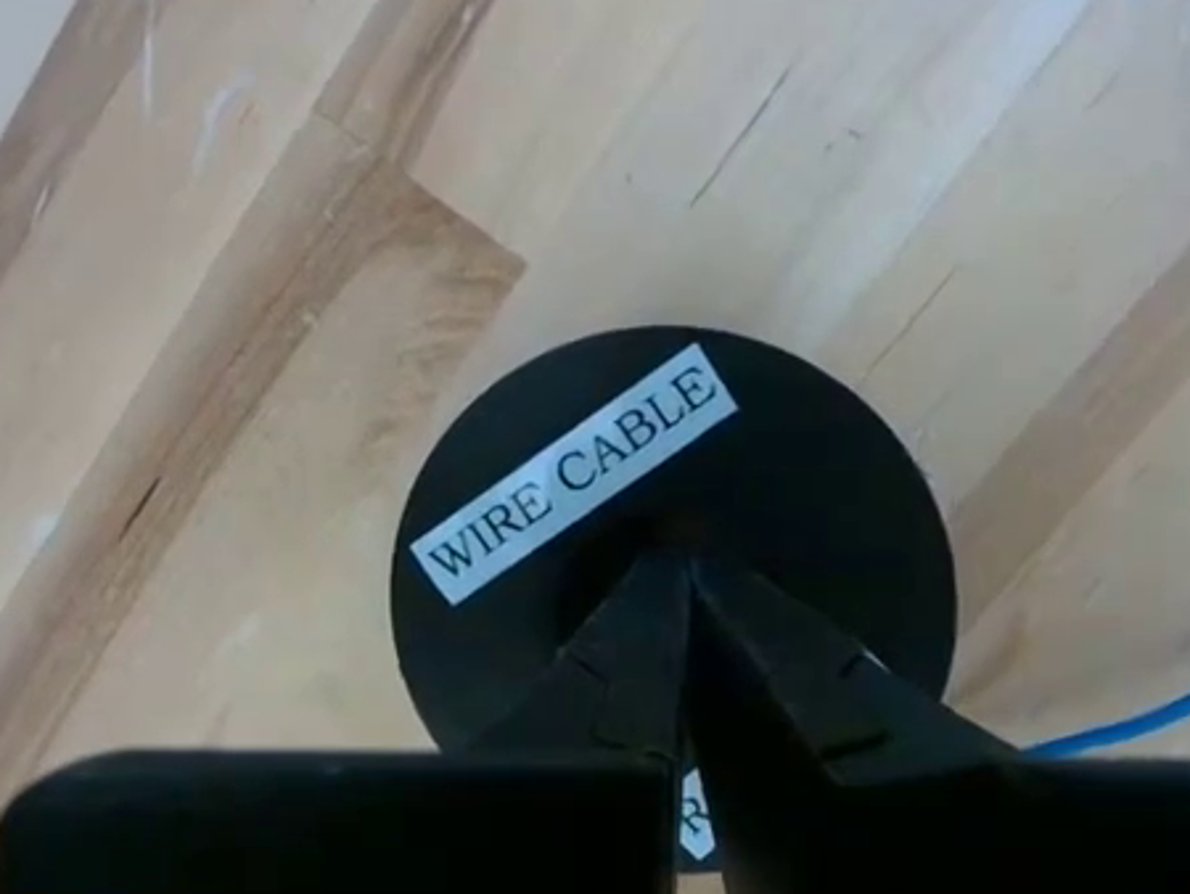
Which side of the image should the round black plastic spool disc move toward to become horizontally centred?
left
Express, in the camera's frame, the shift needed to bring the small white label located at [646, 424] to the location of the round black plastic spool disc located at [794, 487]: left/right, up/down, forward/back. A rough figure will do.
right 19 millimetres; down 8 millimetres; back 0 millimetres
